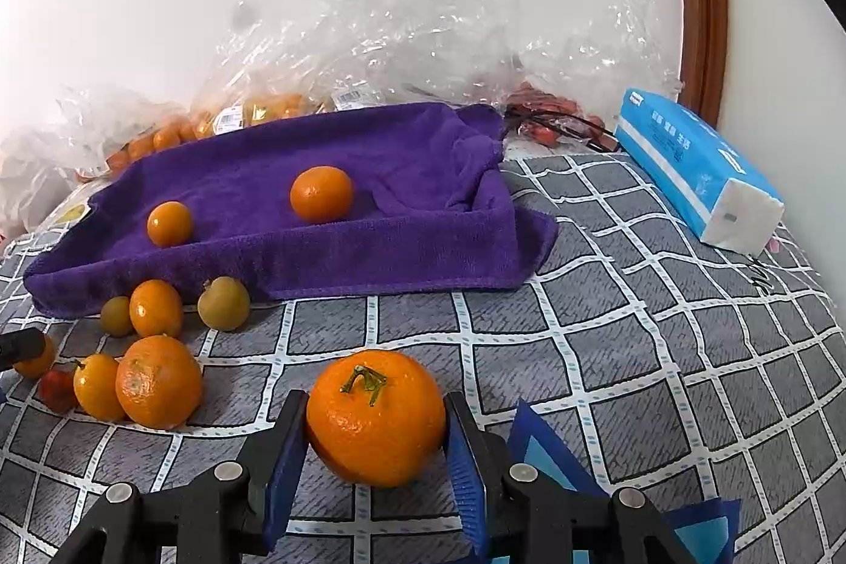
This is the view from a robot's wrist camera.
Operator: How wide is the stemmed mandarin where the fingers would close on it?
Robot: About 4.0 centimeters
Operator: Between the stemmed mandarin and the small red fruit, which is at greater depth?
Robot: The small red fruit
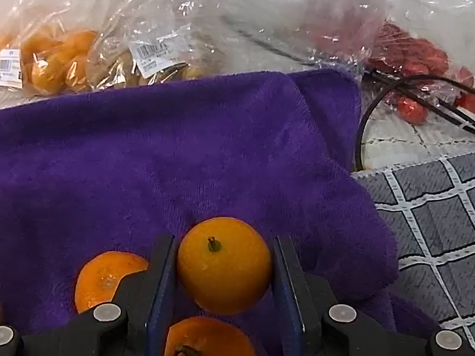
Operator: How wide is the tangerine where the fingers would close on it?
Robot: About 2.8 centimeters
